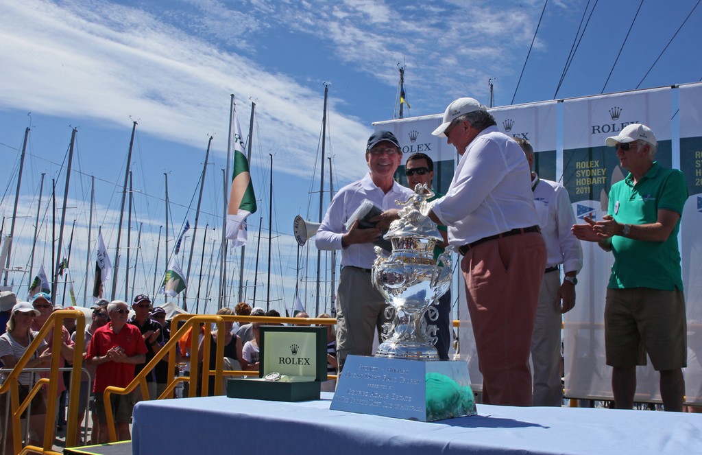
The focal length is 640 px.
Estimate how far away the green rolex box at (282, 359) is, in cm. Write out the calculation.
Endpoints: (229, 380), (326, 379)
Real size: about 35.1 cm
Apparent size = sqrt((326 - 229)^2 + (380 - 379)^2) = 97 px
Distance from the camera = focal length * real size / apparent size = 640 * 35.1 / 97 = 231.6 cm
